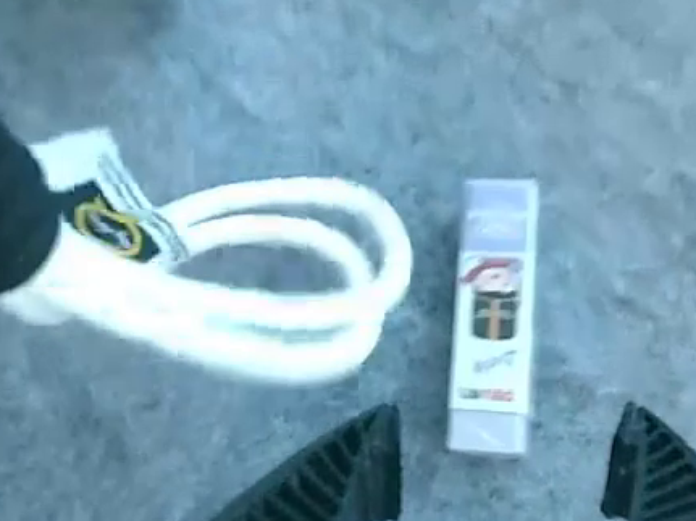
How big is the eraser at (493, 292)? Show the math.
Actual size ≈ 6.1 cm
Endpoints: (488, 453), (498, 179)
Size in pixels = √((498 − 488)² + (453 − 179)²) = 274 px
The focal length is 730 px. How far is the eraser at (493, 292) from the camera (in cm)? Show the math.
Depth = focal length × actual size / size in pixels = 730 × 6.1 / 274 = 16.3 cm
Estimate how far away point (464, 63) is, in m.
0.19
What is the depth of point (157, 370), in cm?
17.1
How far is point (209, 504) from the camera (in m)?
0.16
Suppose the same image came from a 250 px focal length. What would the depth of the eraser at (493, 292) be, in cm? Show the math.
Depth = focal length × actual size / size in pixels = 250 × 6.1 / 274 = 5.6 cm
